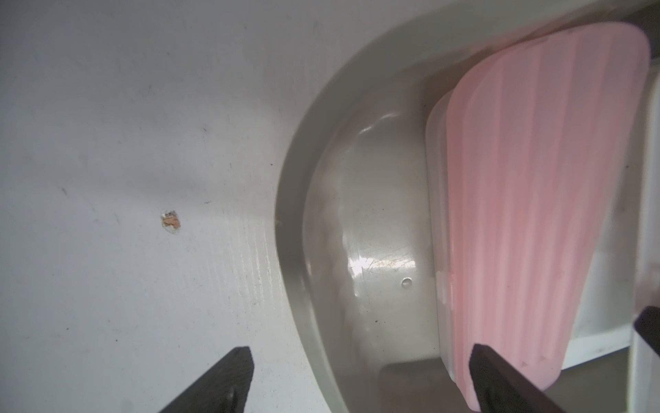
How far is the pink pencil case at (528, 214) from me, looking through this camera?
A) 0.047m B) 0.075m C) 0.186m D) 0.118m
D
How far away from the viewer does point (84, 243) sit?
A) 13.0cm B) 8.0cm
A
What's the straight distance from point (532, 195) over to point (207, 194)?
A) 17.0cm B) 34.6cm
A
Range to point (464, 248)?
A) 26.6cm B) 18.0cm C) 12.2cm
C
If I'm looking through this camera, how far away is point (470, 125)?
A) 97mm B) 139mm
A
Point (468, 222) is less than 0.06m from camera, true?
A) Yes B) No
B
